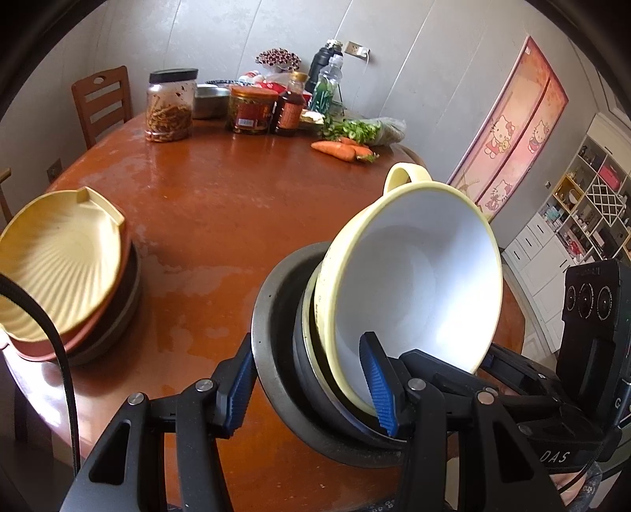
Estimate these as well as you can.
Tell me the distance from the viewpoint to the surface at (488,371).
143 mm.

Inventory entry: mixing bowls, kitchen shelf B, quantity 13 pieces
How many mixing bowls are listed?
The inventory lists 13 pieces.

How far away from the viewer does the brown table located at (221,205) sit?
261 mm.

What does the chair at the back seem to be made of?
Brown wood

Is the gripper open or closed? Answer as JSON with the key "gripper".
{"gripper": "open"}

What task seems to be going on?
Stacking or unstacking bowls

